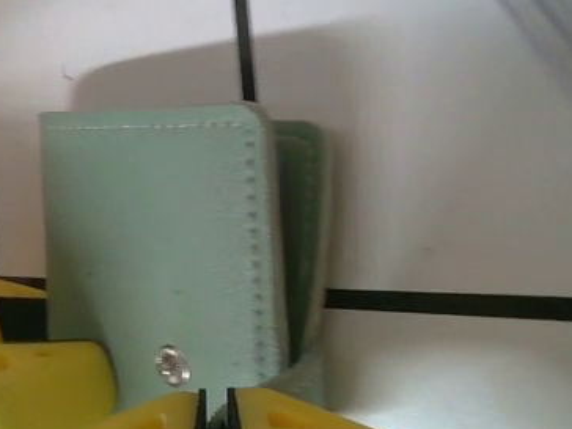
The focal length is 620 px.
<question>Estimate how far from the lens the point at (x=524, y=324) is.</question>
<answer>4.3 in from the camera.</answer>
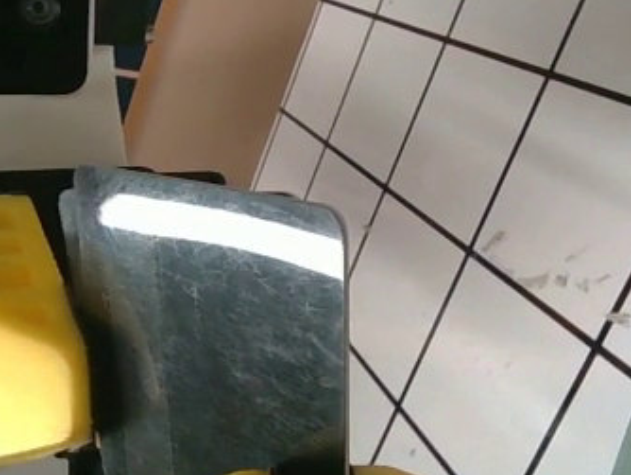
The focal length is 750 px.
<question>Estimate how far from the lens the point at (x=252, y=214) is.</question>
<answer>3.5 in from the camera.</answer>
